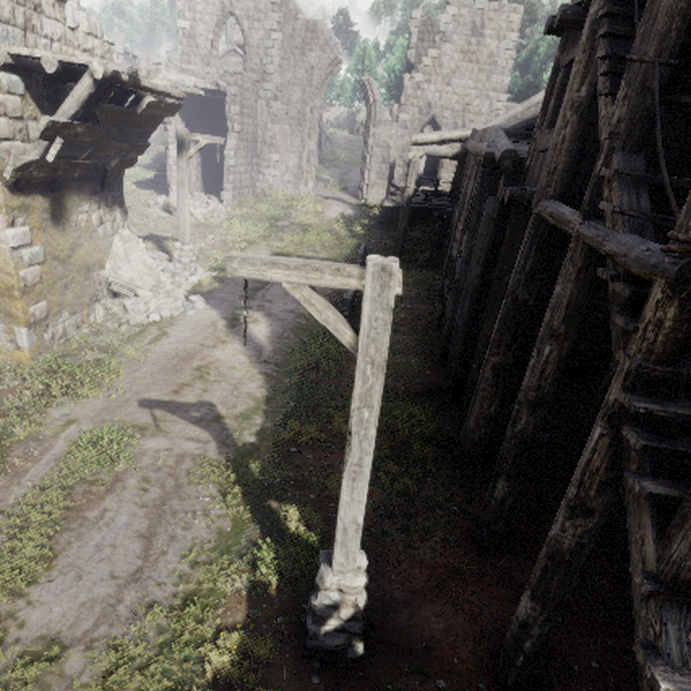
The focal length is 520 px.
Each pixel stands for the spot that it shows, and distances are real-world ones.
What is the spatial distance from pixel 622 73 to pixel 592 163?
176cm

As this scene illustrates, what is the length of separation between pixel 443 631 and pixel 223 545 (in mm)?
3411

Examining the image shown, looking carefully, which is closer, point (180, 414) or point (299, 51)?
point (180, 414)

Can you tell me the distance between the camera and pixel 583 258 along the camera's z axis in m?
6.28

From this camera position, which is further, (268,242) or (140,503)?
(268,242)

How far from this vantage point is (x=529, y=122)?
41.8ft

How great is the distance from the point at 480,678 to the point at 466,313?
303 inches

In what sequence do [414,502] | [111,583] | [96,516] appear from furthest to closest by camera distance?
[414,502] > [96,516] > [111,583]

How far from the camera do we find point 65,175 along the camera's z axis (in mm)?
12617

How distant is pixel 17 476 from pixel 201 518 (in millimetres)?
3237

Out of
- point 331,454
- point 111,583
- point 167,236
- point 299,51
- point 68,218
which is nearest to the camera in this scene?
point 111,583

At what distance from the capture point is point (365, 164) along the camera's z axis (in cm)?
3338

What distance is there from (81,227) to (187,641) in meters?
11.7

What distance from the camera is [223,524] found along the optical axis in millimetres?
7978

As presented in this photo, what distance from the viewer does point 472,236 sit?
526 inches

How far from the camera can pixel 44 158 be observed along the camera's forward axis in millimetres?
11433

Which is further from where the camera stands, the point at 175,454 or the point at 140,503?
the point at 175,454

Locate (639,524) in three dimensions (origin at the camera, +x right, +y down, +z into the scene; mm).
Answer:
(2253, 1379, 3800)

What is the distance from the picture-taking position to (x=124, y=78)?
1164 cm

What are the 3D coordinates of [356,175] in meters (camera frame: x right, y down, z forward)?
(0.86, -13.06, 42.24)

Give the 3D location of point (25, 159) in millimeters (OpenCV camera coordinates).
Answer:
(-6354, -3621, 10895)

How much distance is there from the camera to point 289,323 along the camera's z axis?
51.5 ft

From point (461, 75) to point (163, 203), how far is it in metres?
18.4
